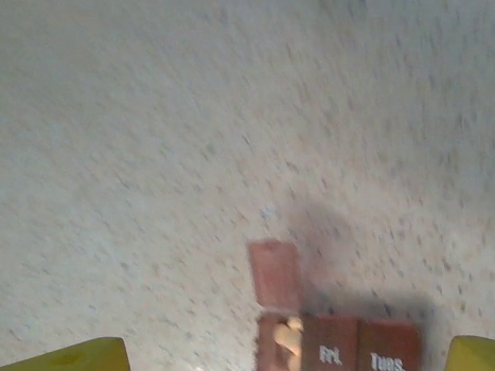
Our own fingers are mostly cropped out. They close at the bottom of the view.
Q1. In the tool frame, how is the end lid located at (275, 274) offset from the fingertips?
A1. 0.2 inches left / 2.2 inches down / 4.4 inches forward

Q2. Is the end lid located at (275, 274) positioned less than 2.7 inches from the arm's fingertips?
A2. no

